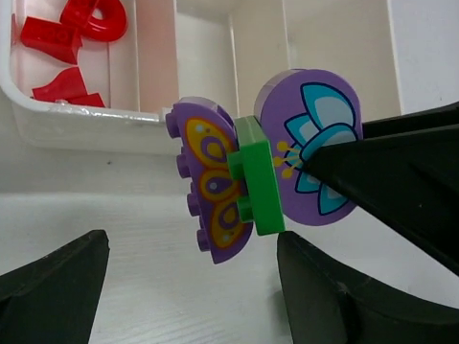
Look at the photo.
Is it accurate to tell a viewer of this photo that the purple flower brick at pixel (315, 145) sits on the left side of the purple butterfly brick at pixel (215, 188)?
no
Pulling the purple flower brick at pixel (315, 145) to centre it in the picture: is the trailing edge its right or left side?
right
